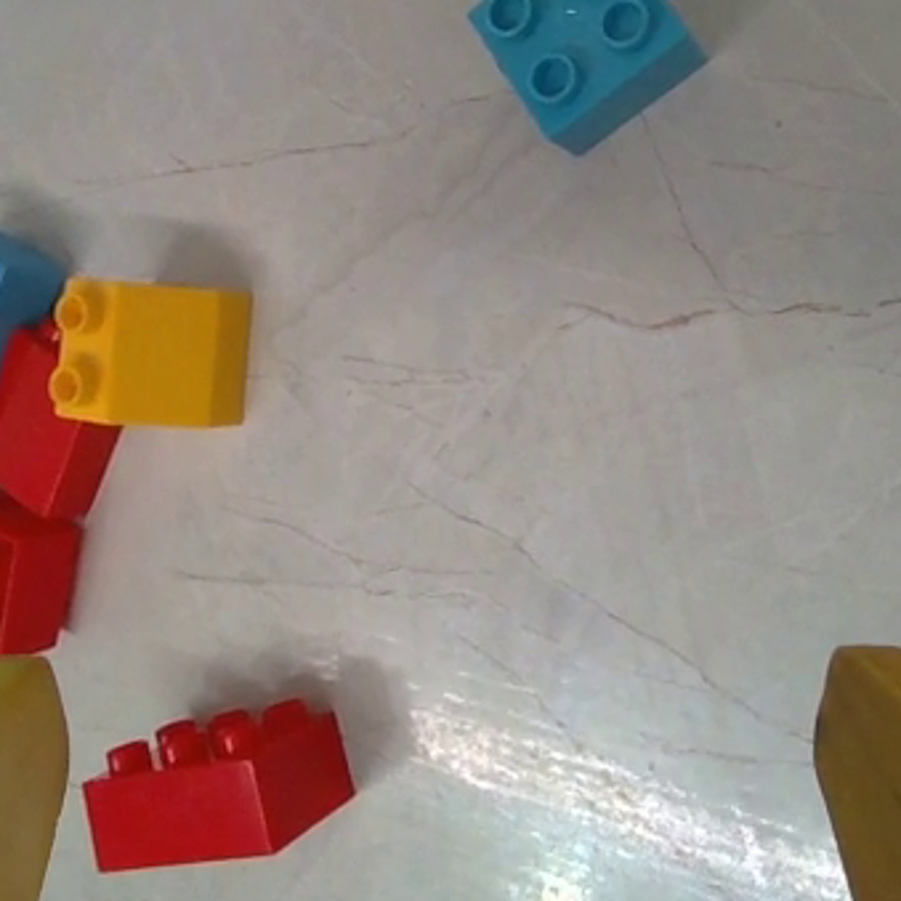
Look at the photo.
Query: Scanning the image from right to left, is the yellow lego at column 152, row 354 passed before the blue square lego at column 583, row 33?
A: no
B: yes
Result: A
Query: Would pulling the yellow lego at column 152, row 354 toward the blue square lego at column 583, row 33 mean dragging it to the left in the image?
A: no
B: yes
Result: A
